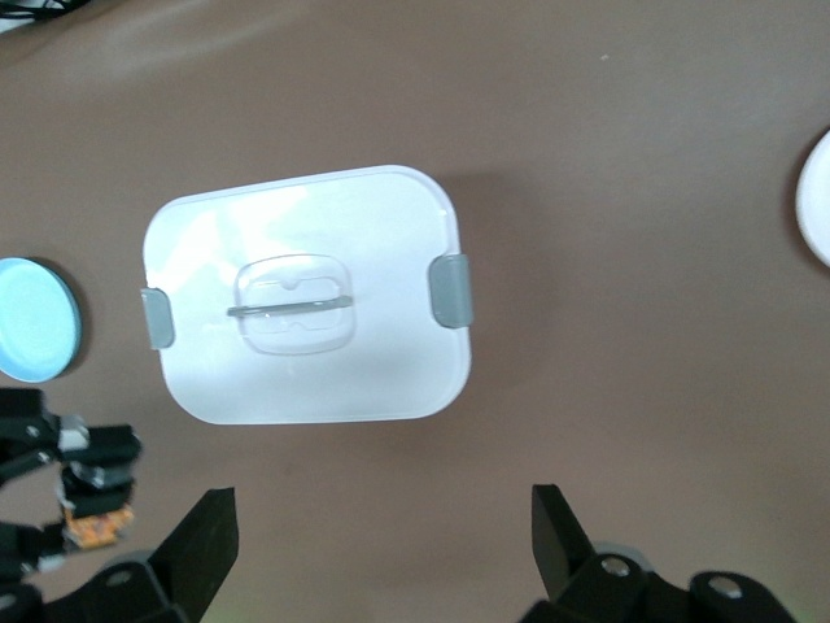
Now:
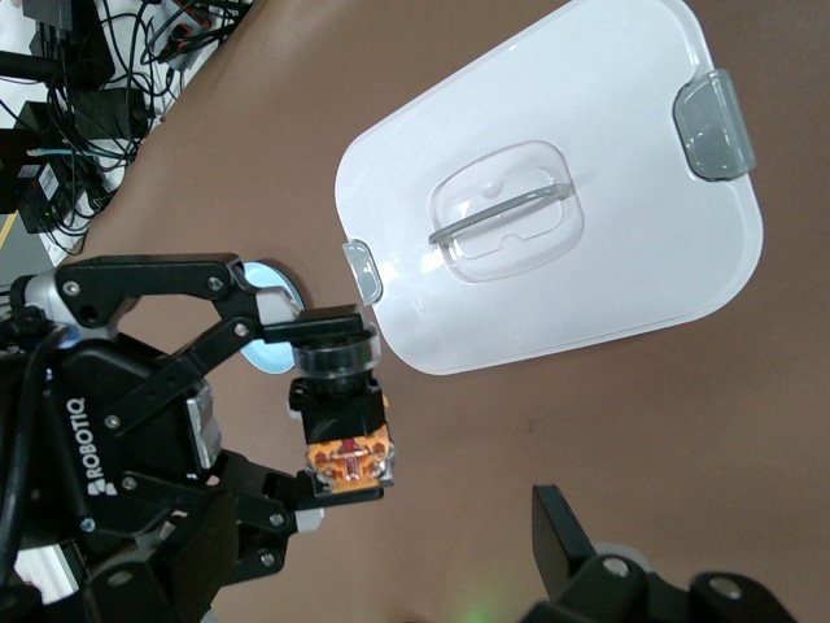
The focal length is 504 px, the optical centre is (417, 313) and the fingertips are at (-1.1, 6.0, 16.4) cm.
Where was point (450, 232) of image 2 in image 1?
[247, 310]
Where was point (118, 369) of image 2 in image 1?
out of view
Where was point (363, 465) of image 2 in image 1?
[110, 529]
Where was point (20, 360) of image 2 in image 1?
out of view
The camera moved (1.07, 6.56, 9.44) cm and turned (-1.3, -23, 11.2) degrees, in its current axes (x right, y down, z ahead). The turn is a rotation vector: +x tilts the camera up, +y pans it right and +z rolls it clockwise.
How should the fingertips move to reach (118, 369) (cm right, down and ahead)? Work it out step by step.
Match in image 1: out of view, so can't triangulate
Estimated depth ~ 20.8 cm
Right of the camera ~ -12.5 cm
Down from the camera ~ 2.3 cm
Offset = (right, down, depth) - fingertips = (-12.5, 2.3, 20.8) - (-1.1, 6.0, 16.4) = (-11.4, -3.7, 4.4) cm
Between the fingers? no
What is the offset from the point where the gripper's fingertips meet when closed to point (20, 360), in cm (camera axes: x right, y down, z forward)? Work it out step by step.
Match in image 1: out of view, so can't triangulate
Estimated depth ~ 20.1 cm
Right of the camera ~ -16.1 cm
Down from the camera ~ 1.9 cm
Offset = (right, down, depth) - fingertips = (-16.1, 1.9, 20.1) - (-1.1, 6.0, 16.4) = (-15.0, -4.1, 3.7) cm
Between the fingers? no
